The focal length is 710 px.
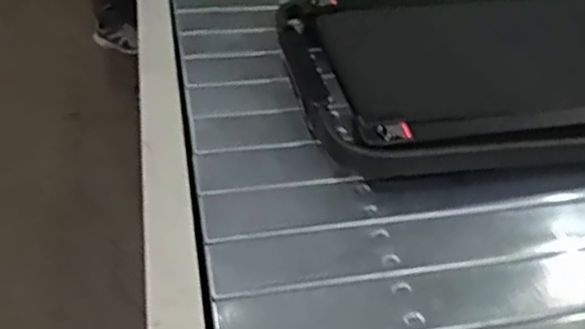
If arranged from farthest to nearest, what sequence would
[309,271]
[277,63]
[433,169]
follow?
[277,63] > [433,169] > [309,271]

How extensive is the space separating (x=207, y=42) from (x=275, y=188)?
1.577 ft

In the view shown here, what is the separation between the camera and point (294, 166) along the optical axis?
109.5 cm

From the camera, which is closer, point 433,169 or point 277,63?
point 433,169

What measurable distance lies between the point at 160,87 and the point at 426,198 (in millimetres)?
530

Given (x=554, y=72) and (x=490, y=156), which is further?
(x=554, y=72)

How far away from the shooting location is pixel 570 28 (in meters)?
1.36

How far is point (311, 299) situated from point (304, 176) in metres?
0.26

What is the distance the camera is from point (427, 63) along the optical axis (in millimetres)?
1350

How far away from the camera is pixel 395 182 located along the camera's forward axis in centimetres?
104.1

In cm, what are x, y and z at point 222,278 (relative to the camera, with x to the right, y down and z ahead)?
(-8.5, 14.1, 88.6)

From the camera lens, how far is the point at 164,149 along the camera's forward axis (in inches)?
46.76

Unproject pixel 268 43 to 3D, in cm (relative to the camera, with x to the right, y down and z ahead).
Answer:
(-4.3, -23.1, 139.4)

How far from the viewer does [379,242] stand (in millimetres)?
956

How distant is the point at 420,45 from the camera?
135.3 cm

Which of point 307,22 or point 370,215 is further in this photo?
point 307,22

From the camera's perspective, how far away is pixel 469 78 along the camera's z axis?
1356mm

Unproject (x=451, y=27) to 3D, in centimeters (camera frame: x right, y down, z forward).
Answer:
(30.5, -26.2, 136.0)

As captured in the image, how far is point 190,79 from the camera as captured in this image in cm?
127.9

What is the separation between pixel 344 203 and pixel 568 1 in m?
0.68

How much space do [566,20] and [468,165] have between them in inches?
20.00

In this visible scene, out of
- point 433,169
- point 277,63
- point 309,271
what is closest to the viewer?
point 309,271

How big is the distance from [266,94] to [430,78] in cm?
32.5
